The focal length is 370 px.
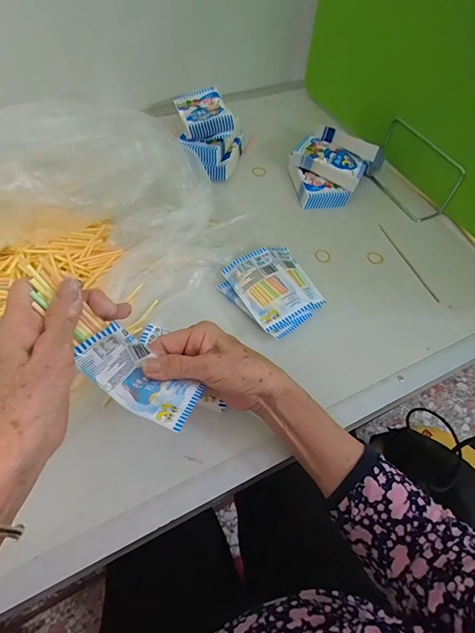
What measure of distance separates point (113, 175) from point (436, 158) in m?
0.453

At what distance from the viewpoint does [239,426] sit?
37.5 cm

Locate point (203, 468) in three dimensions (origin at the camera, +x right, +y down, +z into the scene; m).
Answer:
(-0.033, 0.145, 0.356)

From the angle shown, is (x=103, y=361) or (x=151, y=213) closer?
(x=103, y=361)

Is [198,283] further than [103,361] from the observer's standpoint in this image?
Yes

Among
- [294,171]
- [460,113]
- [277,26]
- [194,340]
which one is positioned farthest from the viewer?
[277,26]

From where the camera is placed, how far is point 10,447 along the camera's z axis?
0.220 metres

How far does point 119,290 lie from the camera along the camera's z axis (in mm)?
415

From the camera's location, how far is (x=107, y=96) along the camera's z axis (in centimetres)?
74.4

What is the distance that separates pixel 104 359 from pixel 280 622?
289mm

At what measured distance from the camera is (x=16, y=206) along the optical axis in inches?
16.64

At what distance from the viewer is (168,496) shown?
1.117 ft

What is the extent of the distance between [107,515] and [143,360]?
145 millimetres

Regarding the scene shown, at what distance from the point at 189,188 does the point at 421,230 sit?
0.342 m

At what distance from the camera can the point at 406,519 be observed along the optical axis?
0.304 m

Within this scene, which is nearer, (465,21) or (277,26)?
(465,21)

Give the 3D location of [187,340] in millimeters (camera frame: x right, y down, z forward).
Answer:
(-44, 21, 330)

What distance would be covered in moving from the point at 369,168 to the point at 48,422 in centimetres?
56.4

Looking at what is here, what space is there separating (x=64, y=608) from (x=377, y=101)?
106.7cm

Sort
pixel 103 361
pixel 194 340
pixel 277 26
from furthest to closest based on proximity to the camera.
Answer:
pixel 277 26
pixel 194 340
pixel 103 361

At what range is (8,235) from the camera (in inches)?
17.01

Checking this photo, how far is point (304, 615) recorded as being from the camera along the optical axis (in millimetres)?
344

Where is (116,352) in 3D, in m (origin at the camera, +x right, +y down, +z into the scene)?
(-0.098, 0.029, 0.303)
